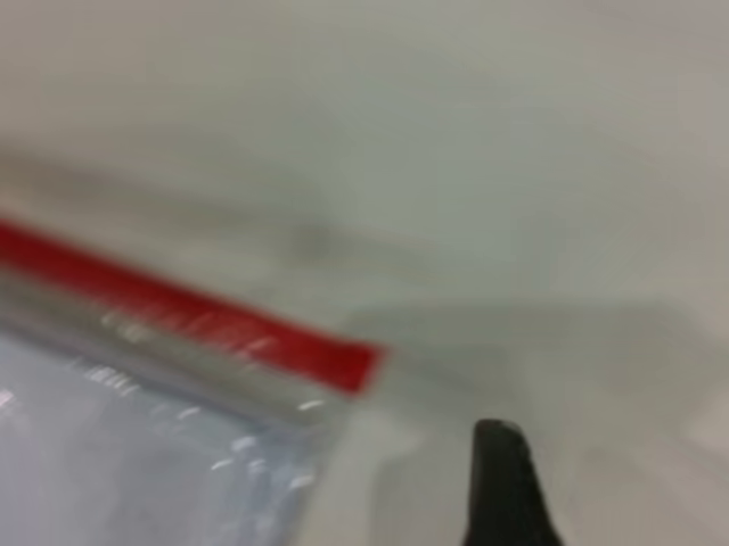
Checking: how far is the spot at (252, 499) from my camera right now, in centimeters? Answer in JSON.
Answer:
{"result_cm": 16.8}
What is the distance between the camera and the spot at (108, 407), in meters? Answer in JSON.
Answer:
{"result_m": 0.167}
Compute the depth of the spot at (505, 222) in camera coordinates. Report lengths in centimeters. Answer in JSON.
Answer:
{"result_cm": 17.7}
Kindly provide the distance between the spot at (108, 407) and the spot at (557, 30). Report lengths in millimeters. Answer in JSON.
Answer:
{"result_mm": 147}
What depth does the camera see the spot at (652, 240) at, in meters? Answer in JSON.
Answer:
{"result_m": 0.179}
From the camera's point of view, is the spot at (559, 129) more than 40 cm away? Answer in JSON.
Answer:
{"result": false}
